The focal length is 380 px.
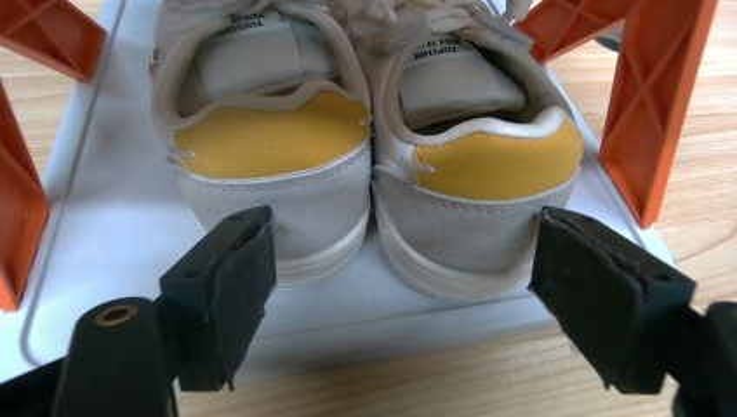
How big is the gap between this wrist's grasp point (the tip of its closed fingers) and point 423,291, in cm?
3.3

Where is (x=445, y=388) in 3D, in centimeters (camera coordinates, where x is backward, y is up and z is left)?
(-12.8, -6.1, -2.6)

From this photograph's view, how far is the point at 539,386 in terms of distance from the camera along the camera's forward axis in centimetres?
13.1

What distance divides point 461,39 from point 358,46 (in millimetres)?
32

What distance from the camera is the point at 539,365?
0.135 meters

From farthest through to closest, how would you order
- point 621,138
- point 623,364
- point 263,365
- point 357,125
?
point 621,138, point 263,365, point 357,125, point 623,364

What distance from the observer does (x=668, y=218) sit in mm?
177

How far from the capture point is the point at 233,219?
8.2 centimetres

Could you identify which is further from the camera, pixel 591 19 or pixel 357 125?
pixel 591 19

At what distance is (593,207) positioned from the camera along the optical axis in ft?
0.533

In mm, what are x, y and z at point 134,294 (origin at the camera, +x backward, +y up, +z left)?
(-127, -29, 79)

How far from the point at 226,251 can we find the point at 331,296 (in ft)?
0.224

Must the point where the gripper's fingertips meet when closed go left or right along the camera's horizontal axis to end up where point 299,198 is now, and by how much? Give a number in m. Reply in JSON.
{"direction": "left", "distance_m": 0.025}

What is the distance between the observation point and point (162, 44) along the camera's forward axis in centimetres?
11.9

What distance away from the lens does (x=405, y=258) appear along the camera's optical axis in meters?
0.106

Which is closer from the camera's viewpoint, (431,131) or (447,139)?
(447,139)

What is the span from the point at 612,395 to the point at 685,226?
95mm

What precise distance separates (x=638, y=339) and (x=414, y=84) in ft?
0.268

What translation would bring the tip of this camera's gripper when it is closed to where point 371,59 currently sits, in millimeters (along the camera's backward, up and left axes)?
(-2, 53, 9)

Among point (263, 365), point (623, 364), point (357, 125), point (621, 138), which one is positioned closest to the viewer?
point (623, 364)

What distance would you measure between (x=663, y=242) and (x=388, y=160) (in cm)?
13.5

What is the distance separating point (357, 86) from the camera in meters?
0.108

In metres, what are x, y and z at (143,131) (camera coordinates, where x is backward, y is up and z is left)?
(-0.164, 0.034, 0.099)

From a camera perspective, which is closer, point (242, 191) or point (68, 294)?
point (242, 191)

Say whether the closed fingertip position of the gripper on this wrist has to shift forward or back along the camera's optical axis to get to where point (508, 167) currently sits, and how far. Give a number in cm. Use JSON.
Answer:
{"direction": "back", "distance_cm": 2.2}

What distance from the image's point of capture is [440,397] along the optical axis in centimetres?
12.7
